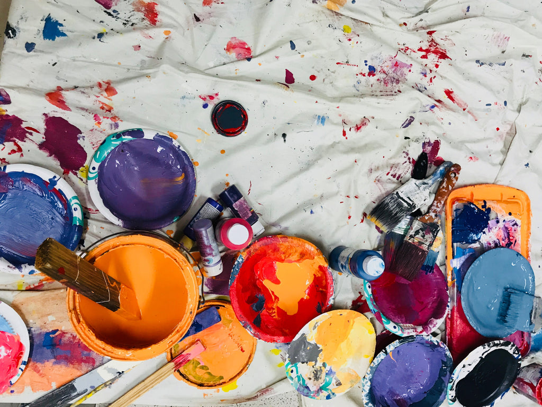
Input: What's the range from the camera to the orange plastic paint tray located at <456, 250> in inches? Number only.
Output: 29.2
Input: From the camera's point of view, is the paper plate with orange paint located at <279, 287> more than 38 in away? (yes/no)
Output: No
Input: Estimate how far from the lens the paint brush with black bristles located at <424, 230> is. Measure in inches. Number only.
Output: 27.6
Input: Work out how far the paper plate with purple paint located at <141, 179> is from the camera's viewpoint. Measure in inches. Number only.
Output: 25.8
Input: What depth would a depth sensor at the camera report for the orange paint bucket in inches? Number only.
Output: 25.0
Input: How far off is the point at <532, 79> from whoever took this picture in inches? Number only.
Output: 30.6
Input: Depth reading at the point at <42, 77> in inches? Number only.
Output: 25.6
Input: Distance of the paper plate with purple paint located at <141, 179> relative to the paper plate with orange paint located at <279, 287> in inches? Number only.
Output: 10.2
